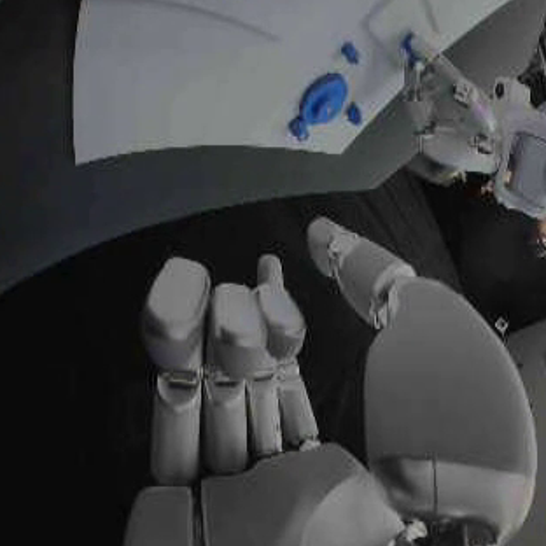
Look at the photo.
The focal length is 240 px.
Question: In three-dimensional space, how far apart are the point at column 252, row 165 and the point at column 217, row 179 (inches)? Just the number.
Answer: 2.0

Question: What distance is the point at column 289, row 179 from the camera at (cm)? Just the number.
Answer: 41.8

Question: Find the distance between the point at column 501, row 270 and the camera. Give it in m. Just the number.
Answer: 2.349

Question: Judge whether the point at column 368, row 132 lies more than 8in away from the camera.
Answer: Yes.

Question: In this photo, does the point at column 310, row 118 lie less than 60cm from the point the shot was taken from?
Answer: Yes.

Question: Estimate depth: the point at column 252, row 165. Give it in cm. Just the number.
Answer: 32.2

